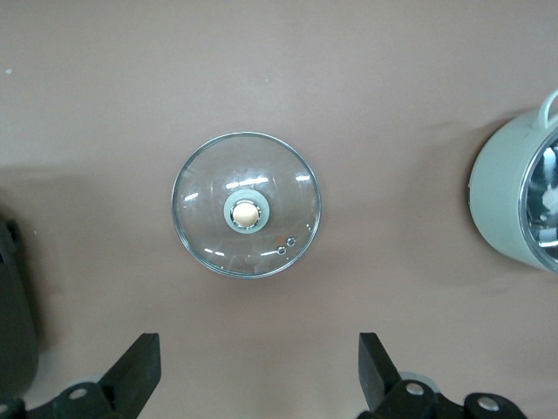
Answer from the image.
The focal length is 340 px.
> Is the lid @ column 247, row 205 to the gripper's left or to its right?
Left.
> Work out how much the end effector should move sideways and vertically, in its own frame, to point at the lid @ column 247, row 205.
Left: 4.1 centimeters, then up: 4.4 centimeters.
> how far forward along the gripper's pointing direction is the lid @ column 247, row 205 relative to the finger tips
34.0 centimeters.
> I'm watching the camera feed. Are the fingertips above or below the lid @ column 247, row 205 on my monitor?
Below.
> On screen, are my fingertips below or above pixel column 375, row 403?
Above.
